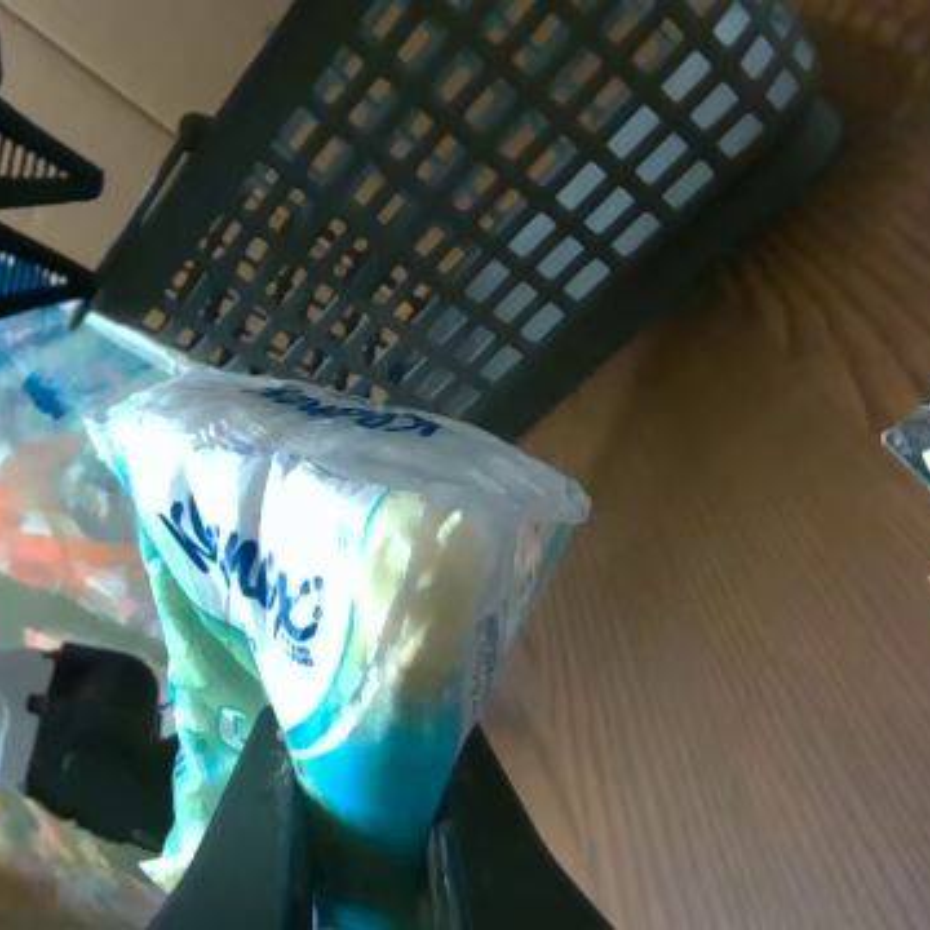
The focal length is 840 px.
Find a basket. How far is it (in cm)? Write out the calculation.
Location: (479, 169)
Edges: (133, 218), (765, 218)
Size in the image = 765 − 133 = 632 px
Real size ≈ 34.3 cm
Distance = focal length × real size ÷ size in the image = 840 × 34.3 ÷ 632 = 45.6 cm
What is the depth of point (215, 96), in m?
0.83
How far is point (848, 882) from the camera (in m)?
0.24
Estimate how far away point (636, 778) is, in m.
0.33
